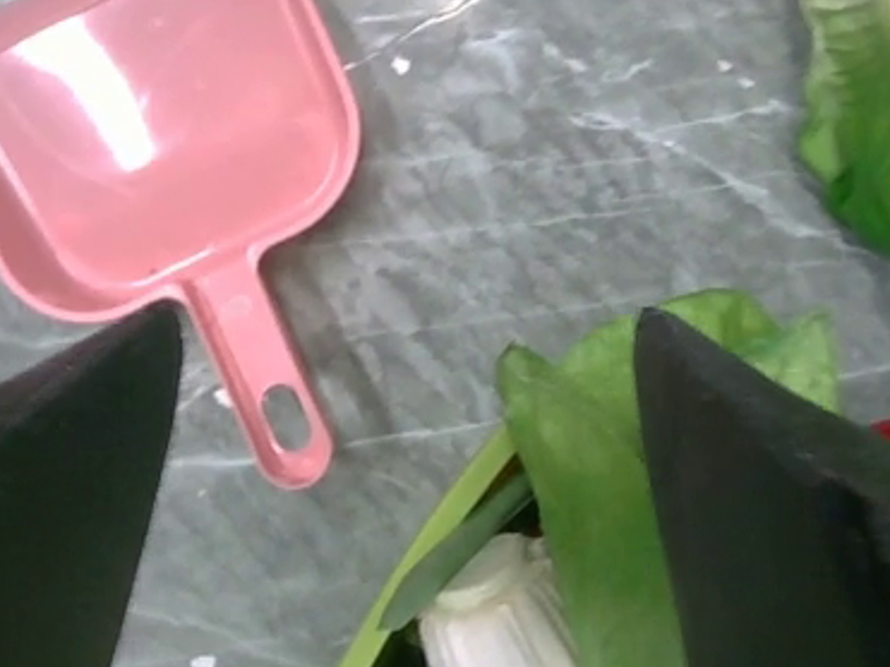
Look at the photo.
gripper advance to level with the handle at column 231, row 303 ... 10.4 cm
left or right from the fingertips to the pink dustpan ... Left
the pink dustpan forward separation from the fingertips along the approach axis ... 16.9 cm
